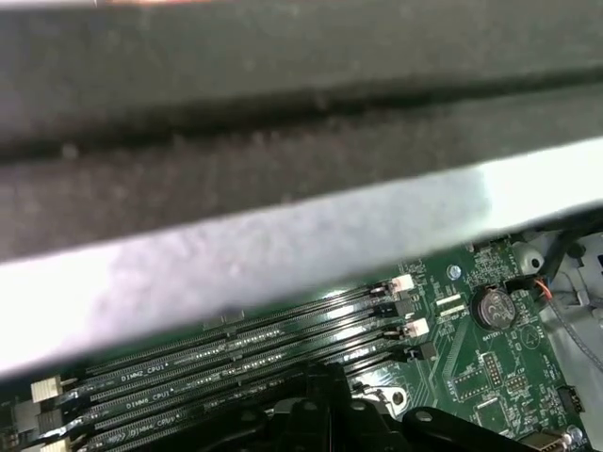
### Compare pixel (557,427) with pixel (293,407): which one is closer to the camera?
pixel (293,407)

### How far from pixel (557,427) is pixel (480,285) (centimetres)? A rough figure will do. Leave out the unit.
8

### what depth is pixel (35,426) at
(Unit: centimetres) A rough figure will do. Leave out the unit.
13

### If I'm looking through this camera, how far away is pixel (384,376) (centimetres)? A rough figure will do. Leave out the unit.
17

